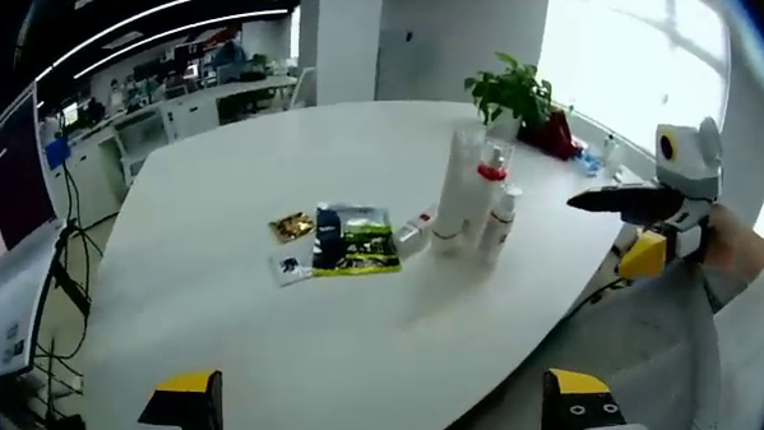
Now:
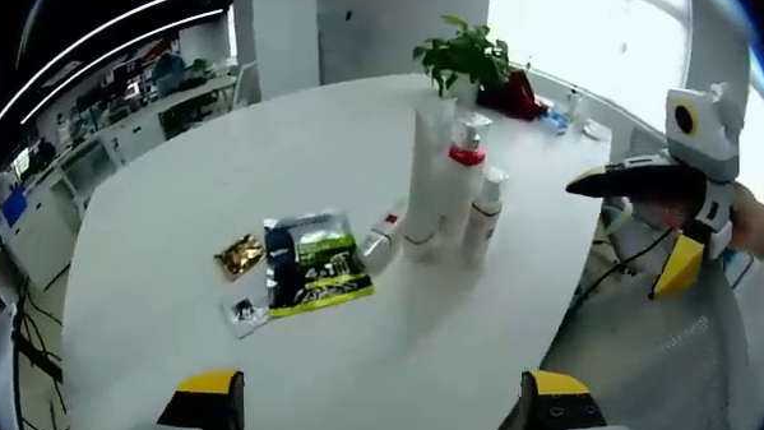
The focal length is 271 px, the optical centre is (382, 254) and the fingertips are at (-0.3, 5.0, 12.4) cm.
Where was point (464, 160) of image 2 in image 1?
[489, 175]
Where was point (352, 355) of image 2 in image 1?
[376, 314]
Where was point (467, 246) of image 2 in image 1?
[483, 247]
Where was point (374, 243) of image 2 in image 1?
[409, 233]
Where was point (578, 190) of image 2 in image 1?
[577, 204]
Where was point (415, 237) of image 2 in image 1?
[442, 233]
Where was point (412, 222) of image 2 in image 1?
[441, 220]
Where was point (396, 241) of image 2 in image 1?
[426, 235]
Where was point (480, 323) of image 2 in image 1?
[485, 308]
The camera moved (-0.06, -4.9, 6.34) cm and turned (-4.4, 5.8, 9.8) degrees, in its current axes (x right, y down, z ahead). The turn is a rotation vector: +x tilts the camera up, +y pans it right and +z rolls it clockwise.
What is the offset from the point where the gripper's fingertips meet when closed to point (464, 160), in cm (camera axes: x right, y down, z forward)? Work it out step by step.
In image 1: (489, 175)
Lens distortion: too large to triangulate
Depth by eye ≈ 26.3 cm
Right of the camera ≈ 8.7 cm
Down from the camera ≈ -9.8 cm
Offset = (right, down, depth) - fingertips = (8.7, -9.8, 26.3) - (-0.3, 5.0, 12.4) = (9.0, -14.8, 13.9) cm
Would the fingertips close on that exact spot? no
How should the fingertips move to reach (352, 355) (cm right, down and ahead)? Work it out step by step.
In image 1: (376, 314)
Lens distortion: too large to triangulate
Depth by eye ≈ 24.6 cm
Right of the camera ≈ -2.9 cm
Down from the camera ≈ 9.7 cm
Offset = (right, down, depth) - fingertips = (-2.9, 9.7, 24.6) - (-0.3, 5.0, 12.4) = (-2.6, 4.7, 12.2) cm
Would the fingertips close on that exact spot? no
